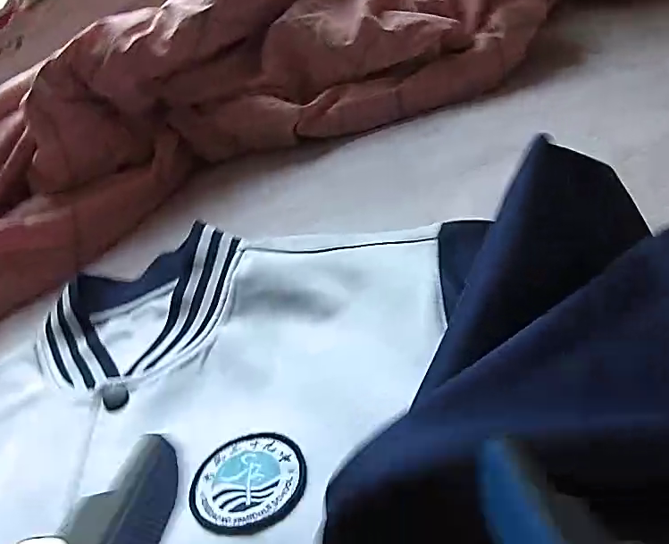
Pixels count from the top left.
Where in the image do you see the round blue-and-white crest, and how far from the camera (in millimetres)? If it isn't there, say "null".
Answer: column 248, row 484, 234 millimeters
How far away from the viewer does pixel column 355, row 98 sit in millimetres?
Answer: 517
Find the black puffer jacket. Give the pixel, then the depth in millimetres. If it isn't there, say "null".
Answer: null
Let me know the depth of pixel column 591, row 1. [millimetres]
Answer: 668
